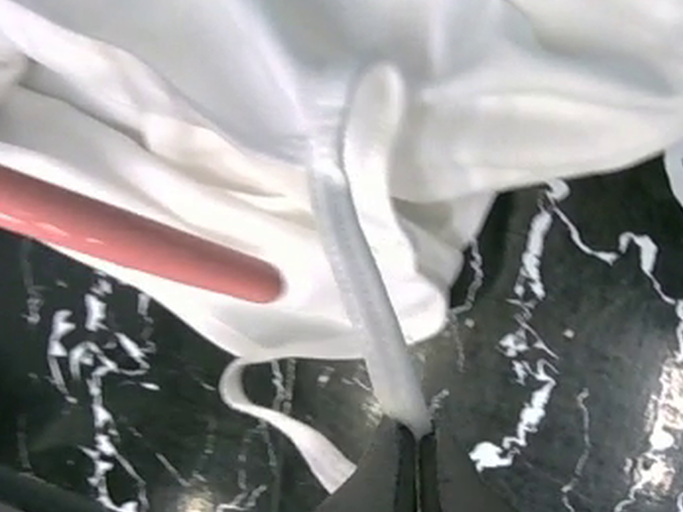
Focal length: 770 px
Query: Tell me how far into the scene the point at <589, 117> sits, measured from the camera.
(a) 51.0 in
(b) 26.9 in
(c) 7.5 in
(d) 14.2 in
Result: c
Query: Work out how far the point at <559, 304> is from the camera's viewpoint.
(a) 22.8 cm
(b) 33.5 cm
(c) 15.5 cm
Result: a
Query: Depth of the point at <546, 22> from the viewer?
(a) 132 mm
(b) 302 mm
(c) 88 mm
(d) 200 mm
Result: d
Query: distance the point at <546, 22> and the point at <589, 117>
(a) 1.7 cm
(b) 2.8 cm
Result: b
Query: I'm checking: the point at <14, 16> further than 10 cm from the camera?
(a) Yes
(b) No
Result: a
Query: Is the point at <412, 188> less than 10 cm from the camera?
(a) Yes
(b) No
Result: b
